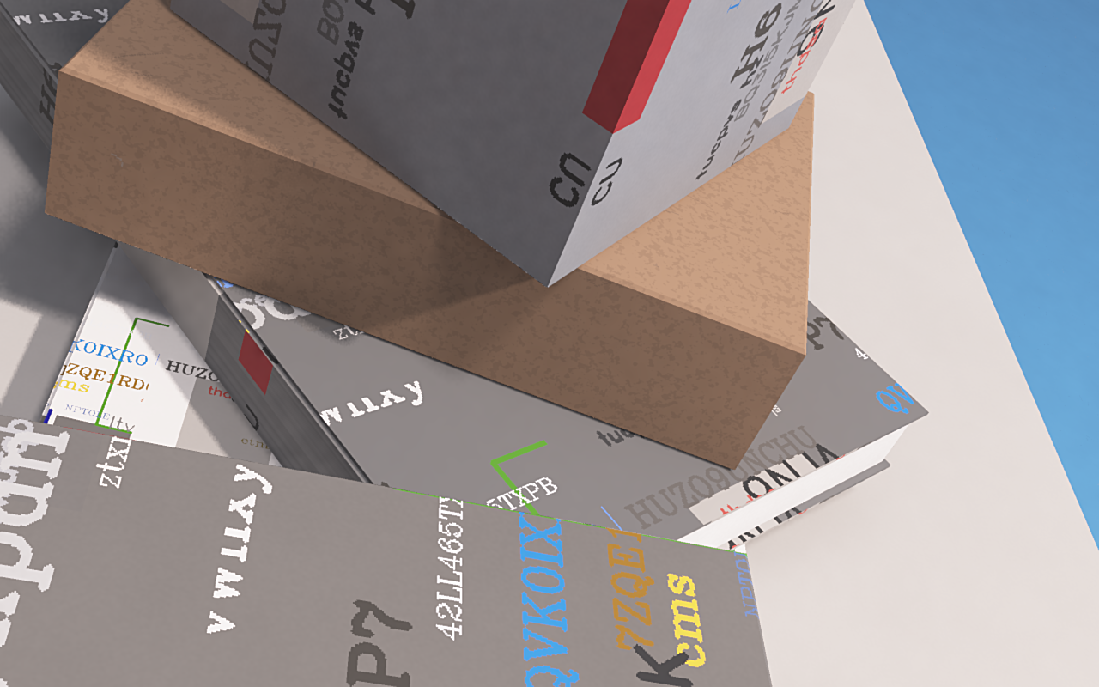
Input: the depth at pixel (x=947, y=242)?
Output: 47.2 cm
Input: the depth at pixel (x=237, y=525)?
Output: 17.1 cm
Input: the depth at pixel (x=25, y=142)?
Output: 35.1 cm
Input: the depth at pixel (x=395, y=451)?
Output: 26.5 cm
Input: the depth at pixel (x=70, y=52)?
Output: 32.7 cm
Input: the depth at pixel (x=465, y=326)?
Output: 28.1 cm
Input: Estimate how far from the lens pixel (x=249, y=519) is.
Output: 17.2 cm
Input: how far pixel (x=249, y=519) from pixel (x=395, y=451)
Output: 9.3 cm
